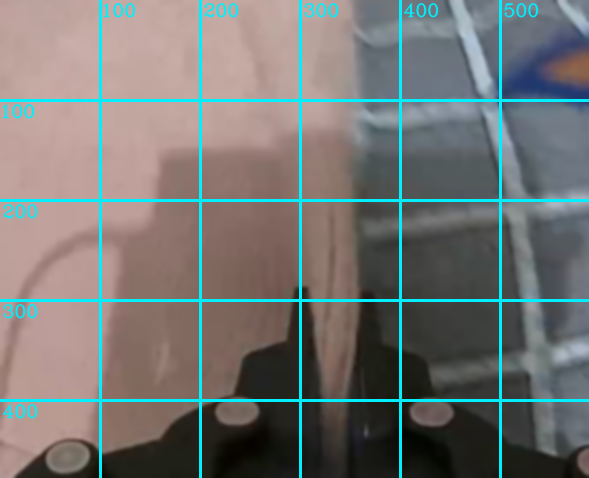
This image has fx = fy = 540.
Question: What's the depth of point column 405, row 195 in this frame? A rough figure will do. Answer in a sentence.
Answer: Point column 405, row 195 lies at roughly 140 millimetres from the camera.

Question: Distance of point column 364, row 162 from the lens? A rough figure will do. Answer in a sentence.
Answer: Seen from the camera, point column 364, row 162 lies at a depth of 146 millimetres.

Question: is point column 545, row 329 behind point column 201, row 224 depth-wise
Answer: nope

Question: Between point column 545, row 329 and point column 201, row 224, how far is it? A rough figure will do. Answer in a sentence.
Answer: As the crow flies, point column 201, row 224 to point column 545, row 329 is 92 millimetres.

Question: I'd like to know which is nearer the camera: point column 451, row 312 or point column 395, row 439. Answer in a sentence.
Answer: Of point column 451, row 312 and point column 395, row 439, the shallower in depth is point column 395, row 439.

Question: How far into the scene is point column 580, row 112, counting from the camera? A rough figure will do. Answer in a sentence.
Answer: As far as I can tell, point column 580, row 112 is 136 millimetres from the camera.

